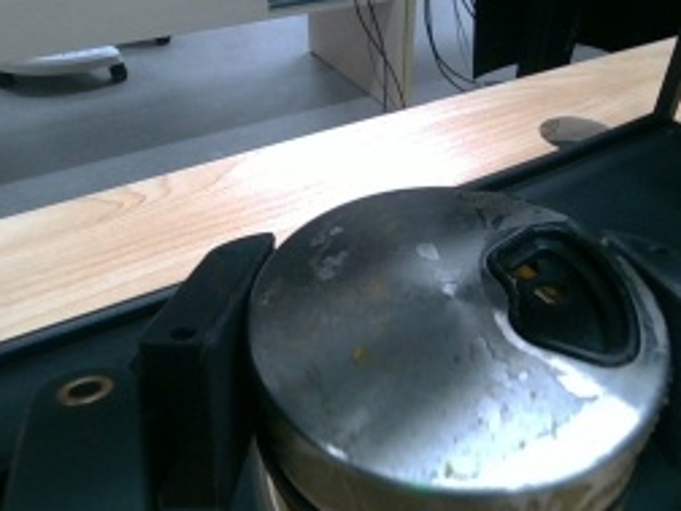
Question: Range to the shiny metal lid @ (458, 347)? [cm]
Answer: About 7.2 centimetres

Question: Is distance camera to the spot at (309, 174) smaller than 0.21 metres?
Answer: No

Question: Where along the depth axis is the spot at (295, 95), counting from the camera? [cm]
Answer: About 195.0 centimetres

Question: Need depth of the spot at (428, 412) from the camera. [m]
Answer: About 0.066 metres

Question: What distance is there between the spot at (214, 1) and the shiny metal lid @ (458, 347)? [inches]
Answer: About 59.2 inches

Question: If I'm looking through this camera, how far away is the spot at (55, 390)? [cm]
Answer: About 7.0 centimetres

